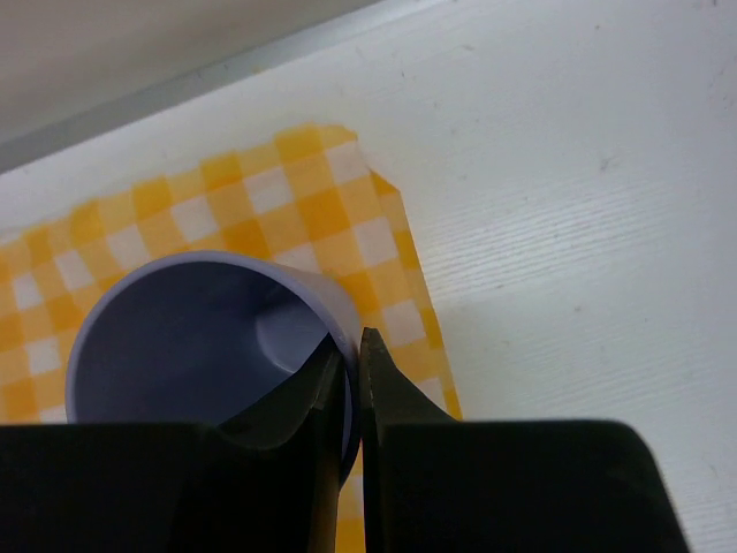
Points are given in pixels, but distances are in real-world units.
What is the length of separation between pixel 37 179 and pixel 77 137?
44mm

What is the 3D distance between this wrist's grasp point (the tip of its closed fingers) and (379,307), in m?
0.12

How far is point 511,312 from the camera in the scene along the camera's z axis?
0.29 meters

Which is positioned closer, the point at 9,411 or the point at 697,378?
the point at 697,378

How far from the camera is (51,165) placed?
338 millimetres

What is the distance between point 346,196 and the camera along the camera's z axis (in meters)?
0.26

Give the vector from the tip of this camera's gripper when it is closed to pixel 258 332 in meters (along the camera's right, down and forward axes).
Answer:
(-0.048, 0.005, 0.065)

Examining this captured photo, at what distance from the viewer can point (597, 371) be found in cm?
27.8

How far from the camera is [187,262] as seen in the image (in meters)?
0.13

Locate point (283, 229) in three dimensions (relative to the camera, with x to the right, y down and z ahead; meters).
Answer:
(-0.052, -0.030, 0.271)

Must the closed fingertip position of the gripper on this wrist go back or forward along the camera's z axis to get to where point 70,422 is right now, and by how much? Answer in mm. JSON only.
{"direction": "back", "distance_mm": 26}

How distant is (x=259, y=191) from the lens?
26.8 centimetres

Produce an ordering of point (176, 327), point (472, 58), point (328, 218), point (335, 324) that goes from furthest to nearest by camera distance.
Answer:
point (472, 58) > point (328, 218) > point (176, 327) > point (335, 324)

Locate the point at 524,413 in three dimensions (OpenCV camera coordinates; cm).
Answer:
(9.6, 8.3, 28.2)

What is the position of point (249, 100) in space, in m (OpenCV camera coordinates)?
(-0.085, -0.126, 0.318)

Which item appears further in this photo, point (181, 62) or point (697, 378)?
point (181, 62)

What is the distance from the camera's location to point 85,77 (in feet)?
1.01

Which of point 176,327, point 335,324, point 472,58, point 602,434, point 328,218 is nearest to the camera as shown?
point 602,434

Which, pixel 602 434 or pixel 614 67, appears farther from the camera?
pixel 614 67

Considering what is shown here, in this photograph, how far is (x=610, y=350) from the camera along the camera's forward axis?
0.910ft

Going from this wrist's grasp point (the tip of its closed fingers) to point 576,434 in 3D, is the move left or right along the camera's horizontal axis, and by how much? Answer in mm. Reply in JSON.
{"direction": "right", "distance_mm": 20}

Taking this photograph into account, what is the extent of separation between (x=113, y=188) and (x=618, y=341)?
1.179ft

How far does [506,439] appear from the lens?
3.3 centimetres

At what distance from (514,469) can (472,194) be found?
0.28m

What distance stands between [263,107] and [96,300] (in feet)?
0.58

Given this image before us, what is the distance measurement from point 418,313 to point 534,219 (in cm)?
9.6

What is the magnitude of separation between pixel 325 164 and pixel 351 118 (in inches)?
2.54
